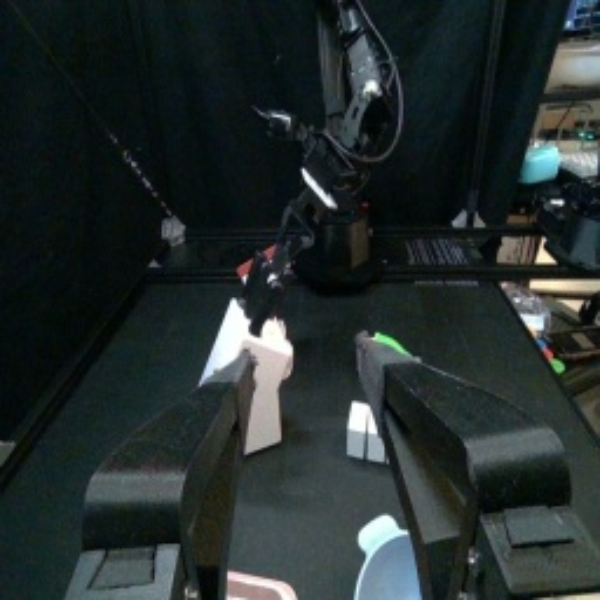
As for the surface at <453, 158> and the surface at <258, 432>, the farther away is the surface at <453, 158>.
Along the camera's viewing axis, the surface at <155, 108> is 38 inches out.
Looking through the camera, the surface at <521, 57> is about 34 inches away.
The direct distance between the surface at <289, 64> and the surface at <310, 108> works out to 4 inches.
The distance separating the surface at <155, 108> and the surface at <416, 191> is roughly 28 inches.
Relative to the camera, the surface at <289, 64> sits at a depth of 36 inches.
From the lens, the surface at <310, 108> is about 38 inches away.
Measured from the camera, the surface at <416, 191> is 39 inches away.
